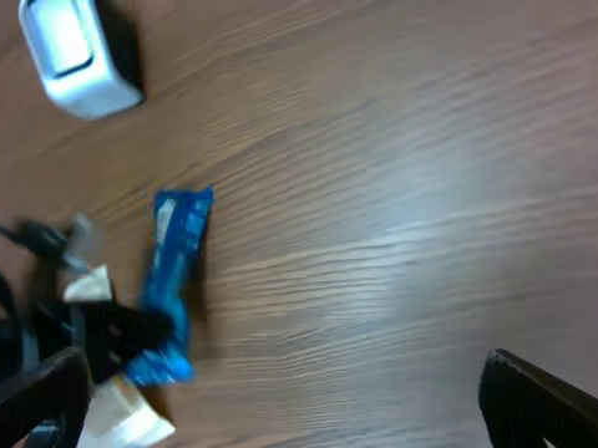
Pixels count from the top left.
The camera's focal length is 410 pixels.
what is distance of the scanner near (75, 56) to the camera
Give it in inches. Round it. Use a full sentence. The depth of the scanner near (75, 56) is 16 in.
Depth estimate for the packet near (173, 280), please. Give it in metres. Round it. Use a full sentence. From where the picture was taken, the packet near (173, 280) is about 0.38 m away.
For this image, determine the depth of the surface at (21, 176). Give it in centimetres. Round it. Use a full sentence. In camera coordinates, the surface at (21, 176) has a depth of 52 cm.
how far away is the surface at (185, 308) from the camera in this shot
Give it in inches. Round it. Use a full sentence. Measured from the camera, the surface at (185, 308) is 17 in away.
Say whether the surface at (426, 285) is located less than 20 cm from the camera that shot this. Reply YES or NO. NO
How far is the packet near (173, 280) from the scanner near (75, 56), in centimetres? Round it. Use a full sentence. Taking depth into account, the packet near (173, 280) and the scanner near (75, 56) are 25 cm apart.
